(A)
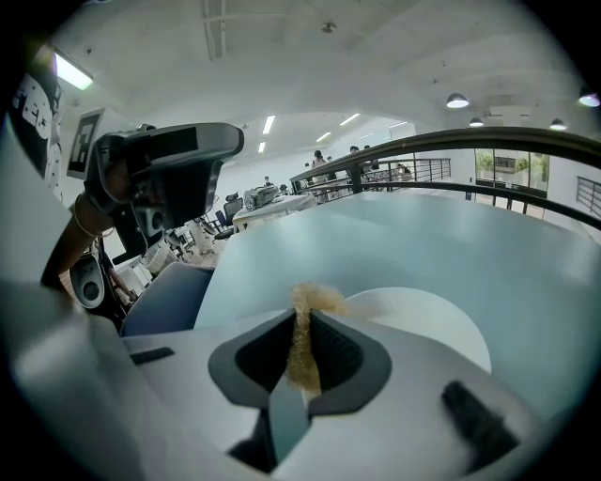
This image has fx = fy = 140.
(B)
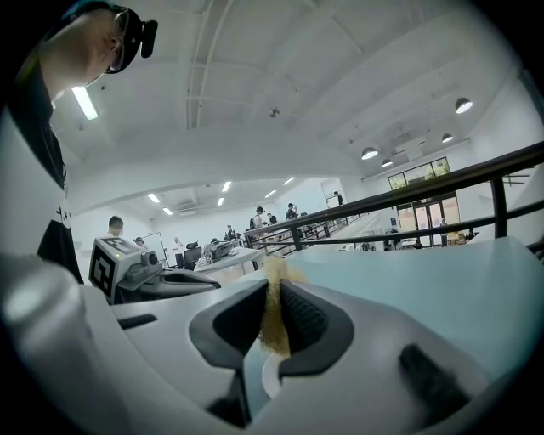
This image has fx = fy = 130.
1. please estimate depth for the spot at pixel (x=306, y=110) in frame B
It's 105.8 inches away.
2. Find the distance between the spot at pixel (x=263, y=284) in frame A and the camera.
Somewhere near 9.6 inches.
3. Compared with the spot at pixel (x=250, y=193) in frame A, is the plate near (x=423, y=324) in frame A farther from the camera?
No
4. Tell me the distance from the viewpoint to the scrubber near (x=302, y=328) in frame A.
3.8 inches, roughly.
